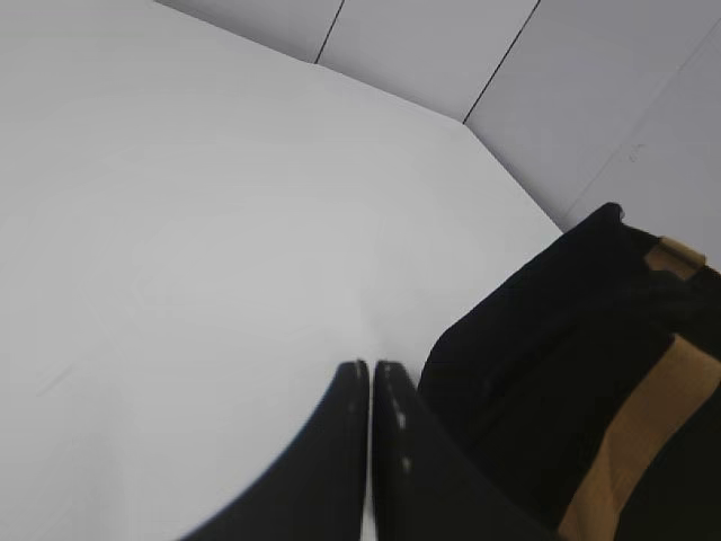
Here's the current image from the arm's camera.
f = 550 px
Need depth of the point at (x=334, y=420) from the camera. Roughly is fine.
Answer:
0.09 m
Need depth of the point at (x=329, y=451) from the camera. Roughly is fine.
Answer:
0.08 m
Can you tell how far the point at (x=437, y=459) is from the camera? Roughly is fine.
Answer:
0.08 m
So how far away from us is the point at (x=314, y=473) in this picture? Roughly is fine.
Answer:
0.08 m
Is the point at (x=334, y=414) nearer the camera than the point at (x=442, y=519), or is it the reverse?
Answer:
The point at (x=442, y=519)
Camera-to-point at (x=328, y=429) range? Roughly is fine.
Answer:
0.09 m
